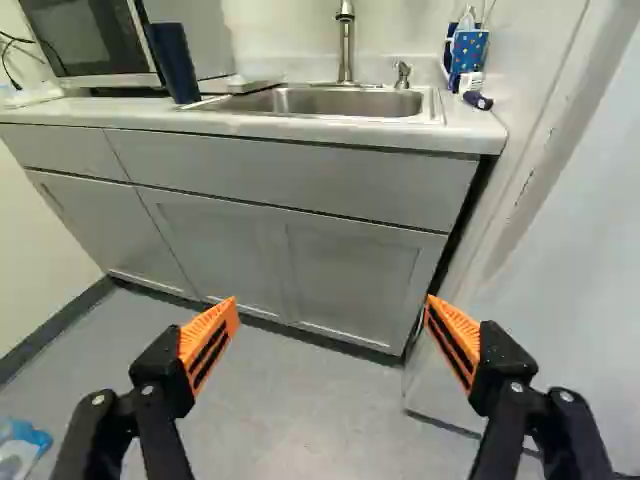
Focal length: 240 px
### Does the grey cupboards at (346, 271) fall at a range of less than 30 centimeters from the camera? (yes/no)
no

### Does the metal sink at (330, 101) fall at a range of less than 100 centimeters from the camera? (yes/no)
yes

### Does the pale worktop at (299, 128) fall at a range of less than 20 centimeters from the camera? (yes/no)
no

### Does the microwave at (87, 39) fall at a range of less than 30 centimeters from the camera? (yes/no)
no

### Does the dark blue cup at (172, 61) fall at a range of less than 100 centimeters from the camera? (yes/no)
yes

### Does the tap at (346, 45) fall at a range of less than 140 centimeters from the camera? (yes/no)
yes

